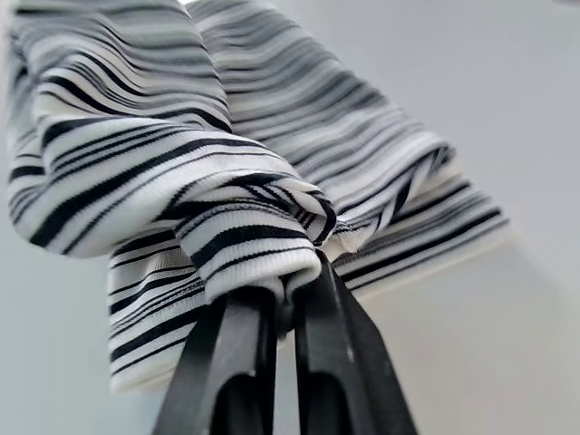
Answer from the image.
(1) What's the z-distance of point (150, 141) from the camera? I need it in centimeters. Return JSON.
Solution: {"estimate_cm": 7.2}
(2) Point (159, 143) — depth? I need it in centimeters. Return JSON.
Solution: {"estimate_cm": 7.2}
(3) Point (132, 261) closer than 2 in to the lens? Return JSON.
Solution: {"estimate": false}
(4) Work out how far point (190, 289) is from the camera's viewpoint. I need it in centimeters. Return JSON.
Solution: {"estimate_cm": 9.8}
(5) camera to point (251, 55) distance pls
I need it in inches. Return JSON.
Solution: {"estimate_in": 7.3}
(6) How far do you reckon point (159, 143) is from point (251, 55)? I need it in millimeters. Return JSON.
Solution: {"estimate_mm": 148}
